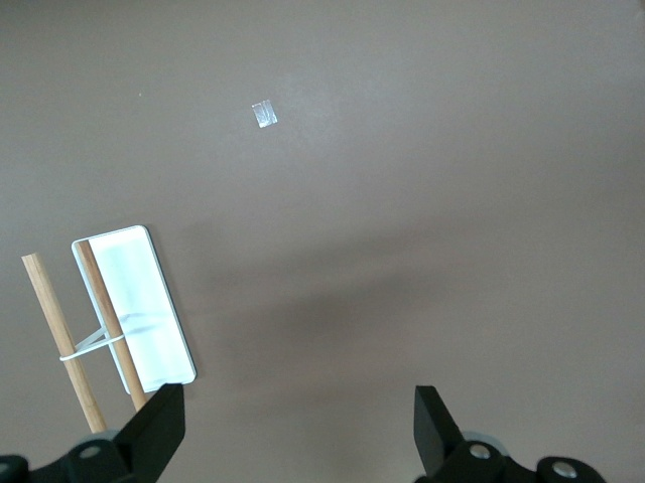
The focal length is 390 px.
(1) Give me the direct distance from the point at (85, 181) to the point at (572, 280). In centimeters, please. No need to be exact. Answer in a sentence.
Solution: Between the point at (85, 181) and the point at (572, 280), the distance is 69 cm.
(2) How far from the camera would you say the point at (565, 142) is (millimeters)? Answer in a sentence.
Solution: Seen from the camera, the point at (565, 142) lies at a depth of 516 mm.
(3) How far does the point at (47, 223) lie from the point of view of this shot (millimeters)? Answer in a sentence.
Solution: The point at (47, 223) is at a depth of 533 mm.
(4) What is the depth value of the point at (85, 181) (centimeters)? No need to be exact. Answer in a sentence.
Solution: The point at (85, 181) is at a depth of 52 cm.
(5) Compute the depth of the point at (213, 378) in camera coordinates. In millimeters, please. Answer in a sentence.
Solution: The camera sees the point at (213, 378) at a depth of 581 mm.
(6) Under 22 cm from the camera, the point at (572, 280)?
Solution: No
